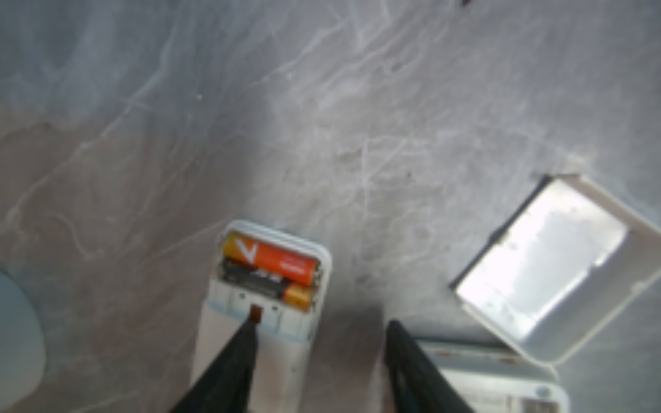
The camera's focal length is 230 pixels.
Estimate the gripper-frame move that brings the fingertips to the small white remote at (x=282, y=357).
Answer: 1.5 cm left / 0.8 cm down / 0.3 cm back
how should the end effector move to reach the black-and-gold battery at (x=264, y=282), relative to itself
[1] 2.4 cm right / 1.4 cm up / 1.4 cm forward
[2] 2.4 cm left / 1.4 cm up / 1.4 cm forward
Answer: 2
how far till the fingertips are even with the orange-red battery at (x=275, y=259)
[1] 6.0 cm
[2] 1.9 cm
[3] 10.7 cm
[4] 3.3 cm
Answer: 2
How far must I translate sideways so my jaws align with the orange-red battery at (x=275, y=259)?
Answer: 1.9 cm left
